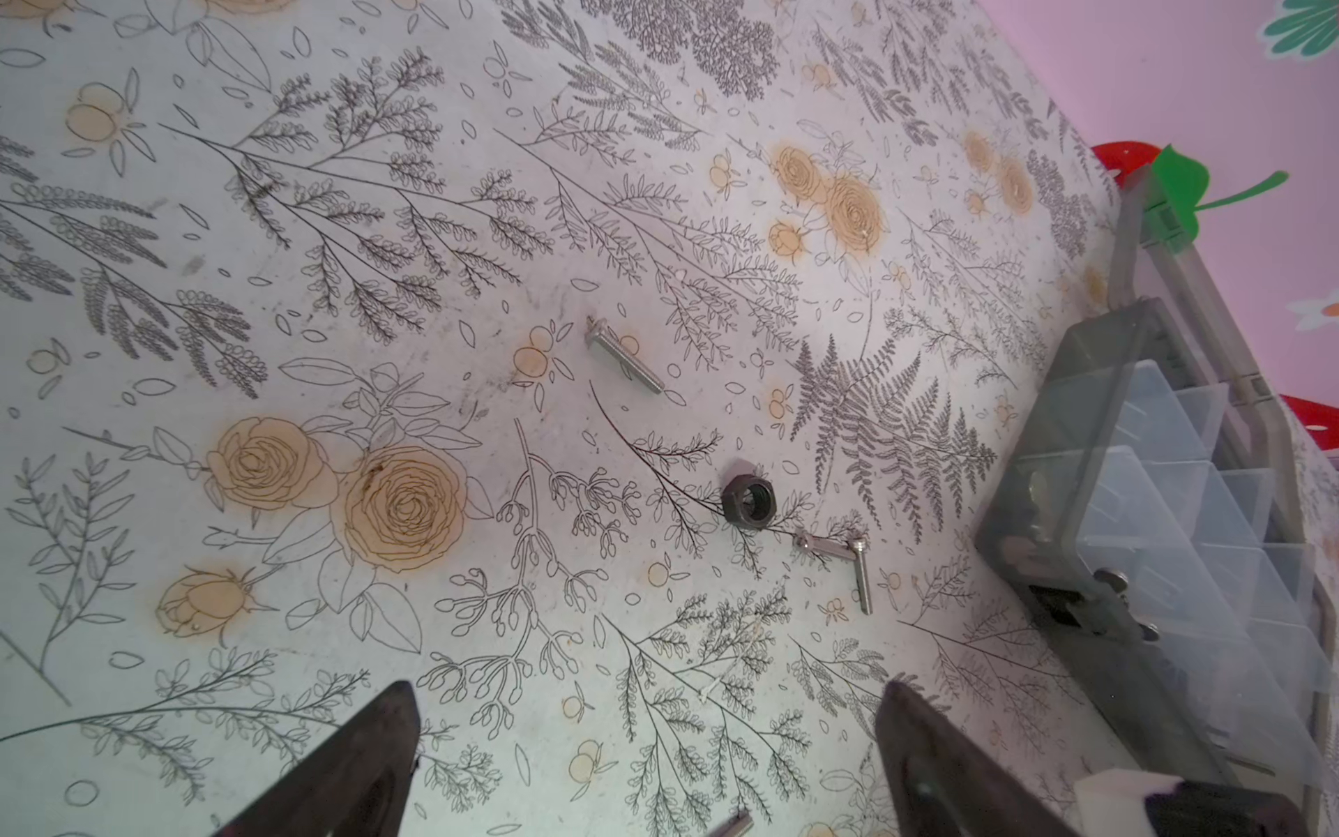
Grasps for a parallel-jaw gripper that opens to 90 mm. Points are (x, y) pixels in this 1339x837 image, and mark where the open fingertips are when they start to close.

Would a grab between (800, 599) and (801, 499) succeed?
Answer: No

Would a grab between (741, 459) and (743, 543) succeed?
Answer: Yes

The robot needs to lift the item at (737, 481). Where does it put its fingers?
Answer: [[741, 448], [746, 555]]

